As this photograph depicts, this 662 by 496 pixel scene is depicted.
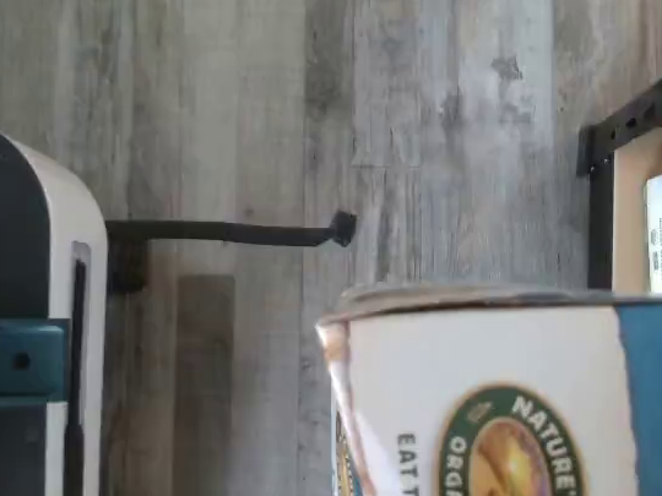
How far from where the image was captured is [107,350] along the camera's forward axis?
2.384 feet

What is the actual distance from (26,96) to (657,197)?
0.602 metres

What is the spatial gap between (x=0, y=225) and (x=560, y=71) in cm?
55.1

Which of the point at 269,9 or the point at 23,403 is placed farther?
the point at 269,9

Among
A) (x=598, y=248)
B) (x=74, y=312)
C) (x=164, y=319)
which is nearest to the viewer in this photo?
(x=74, y=312)

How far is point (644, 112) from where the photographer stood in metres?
0.574

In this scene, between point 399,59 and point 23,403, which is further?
point 399,59

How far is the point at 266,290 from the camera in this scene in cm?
72.7

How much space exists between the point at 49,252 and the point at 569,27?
1.847 ft

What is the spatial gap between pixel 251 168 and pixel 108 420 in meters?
0.282

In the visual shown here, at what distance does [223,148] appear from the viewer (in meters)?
0.743

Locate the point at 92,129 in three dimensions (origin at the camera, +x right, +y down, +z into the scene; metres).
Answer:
(-0.237, -0.118, 0.749)

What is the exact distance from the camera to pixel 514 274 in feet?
2.368

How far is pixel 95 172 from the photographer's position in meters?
0.745

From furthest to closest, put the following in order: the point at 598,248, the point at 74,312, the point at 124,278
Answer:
the point at 598,248, the point at 124,278, the point at 74,312

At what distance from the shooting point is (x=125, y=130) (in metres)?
0.748

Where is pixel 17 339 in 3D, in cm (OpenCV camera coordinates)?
(-15.8, 4.7, 38.0)

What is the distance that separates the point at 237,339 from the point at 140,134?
22.7 centimetres

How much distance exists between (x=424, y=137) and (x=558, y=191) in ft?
0.468

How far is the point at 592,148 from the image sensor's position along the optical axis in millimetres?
695

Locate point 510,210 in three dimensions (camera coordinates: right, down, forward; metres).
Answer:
(0.178, -0.038, 0.729)

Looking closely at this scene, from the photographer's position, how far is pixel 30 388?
0.378m

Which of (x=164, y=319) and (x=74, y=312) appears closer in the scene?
(x=74, y=312)
